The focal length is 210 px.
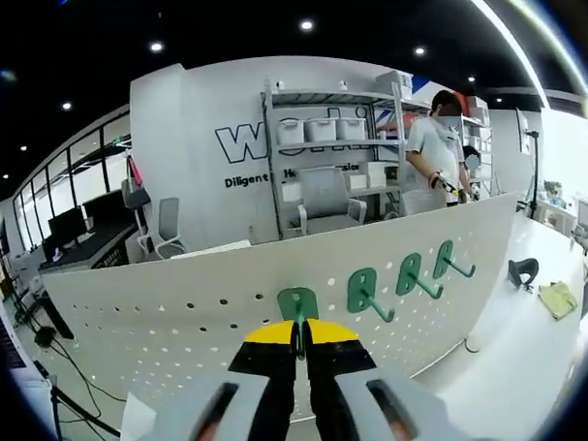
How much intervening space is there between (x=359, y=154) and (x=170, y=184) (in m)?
2.460

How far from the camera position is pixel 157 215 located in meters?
2.094

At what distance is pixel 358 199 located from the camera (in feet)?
8.654

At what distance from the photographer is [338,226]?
200.9cm

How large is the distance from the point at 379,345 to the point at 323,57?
120.97 inches

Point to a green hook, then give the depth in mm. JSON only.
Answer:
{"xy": [297, 306], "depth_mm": 126}

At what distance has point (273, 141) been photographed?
1796mm

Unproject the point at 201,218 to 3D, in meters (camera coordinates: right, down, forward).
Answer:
(-1.130, -0.028, 2.343)

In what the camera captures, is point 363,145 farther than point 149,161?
Yes

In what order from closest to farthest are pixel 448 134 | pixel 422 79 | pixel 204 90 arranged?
pixel 448 134
pixel 204 90
pixel 422 79

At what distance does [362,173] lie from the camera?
7.558 feet

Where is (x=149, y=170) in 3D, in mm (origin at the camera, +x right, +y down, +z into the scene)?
(-1690, -599, 1916)

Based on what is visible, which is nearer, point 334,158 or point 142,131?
point 142,131

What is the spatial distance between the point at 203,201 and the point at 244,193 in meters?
0.518

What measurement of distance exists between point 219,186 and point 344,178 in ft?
4.870

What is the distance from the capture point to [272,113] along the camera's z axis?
170.6 centimetres

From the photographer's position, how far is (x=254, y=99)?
2.151 meters

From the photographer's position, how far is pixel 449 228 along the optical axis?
0.156m
